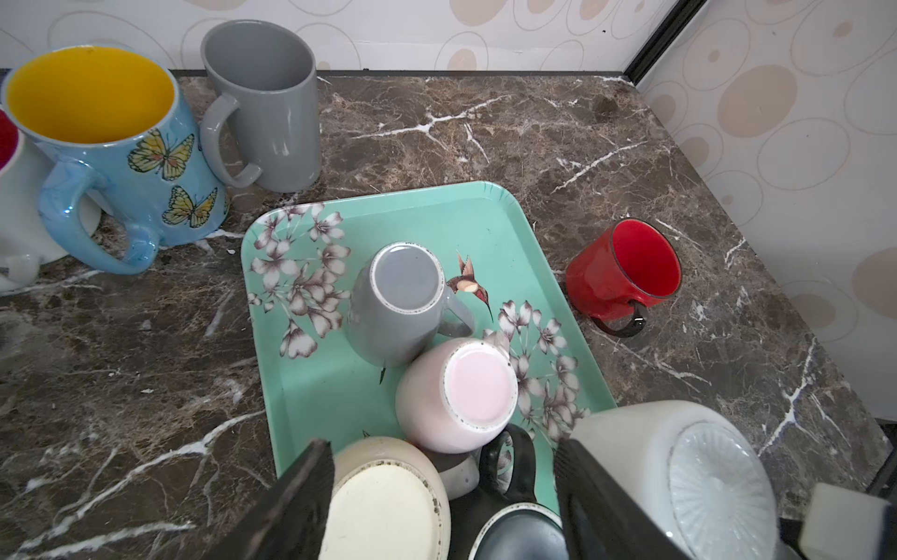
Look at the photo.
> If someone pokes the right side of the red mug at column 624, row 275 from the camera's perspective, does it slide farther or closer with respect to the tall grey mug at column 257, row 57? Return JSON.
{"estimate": "closer"}
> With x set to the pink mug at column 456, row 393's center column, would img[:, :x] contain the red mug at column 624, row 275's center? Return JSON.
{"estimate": "no"}
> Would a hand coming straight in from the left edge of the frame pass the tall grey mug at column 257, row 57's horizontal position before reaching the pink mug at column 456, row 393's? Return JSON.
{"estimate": "yes"}
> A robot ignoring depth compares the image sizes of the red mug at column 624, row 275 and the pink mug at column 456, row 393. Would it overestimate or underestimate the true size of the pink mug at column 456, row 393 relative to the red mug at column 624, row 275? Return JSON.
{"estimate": "overestimate"}
